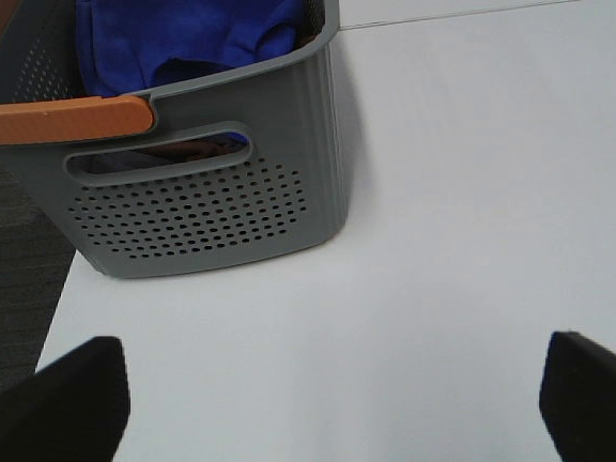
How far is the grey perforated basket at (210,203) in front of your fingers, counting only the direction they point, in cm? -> 27.2 cm
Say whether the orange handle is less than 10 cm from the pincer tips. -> no
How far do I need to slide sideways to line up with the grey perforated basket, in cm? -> left 8.8 cm
